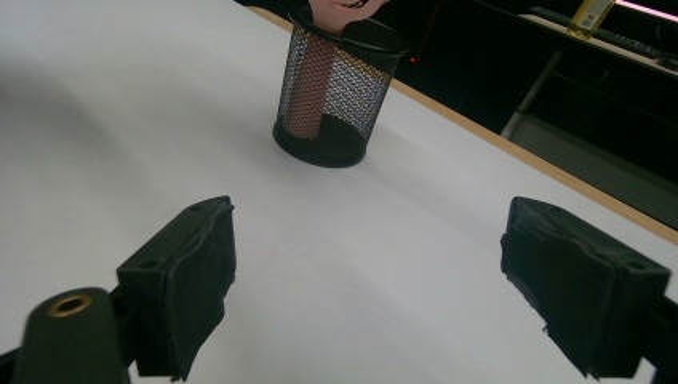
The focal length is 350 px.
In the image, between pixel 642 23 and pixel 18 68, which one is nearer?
pixel 18 68

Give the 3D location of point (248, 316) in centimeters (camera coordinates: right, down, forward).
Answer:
(-4.2, 5.9, 16.5)

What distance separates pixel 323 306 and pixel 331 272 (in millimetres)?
23

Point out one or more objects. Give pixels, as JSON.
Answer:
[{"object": "black mesh pen cup", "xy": [333, 88]}]

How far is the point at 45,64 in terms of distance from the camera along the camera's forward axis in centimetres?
28.4

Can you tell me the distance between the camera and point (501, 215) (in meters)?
0.297

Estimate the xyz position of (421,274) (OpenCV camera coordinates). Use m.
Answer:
(0.052, 0.051, 0.217)

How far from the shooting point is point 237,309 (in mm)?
166

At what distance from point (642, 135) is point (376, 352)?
5.765 ft

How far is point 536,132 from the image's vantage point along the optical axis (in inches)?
61.26

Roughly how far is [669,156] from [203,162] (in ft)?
5.896

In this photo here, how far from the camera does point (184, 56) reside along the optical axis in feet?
1.219

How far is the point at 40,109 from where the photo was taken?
240 mm

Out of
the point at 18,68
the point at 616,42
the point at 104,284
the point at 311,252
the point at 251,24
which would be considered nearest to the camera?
the point at 104,284

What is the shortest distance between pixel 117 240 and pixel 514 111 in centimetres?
169.7

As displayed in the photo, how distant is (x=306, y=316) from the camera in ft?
0.569

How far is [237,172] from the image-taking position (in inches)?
9.69
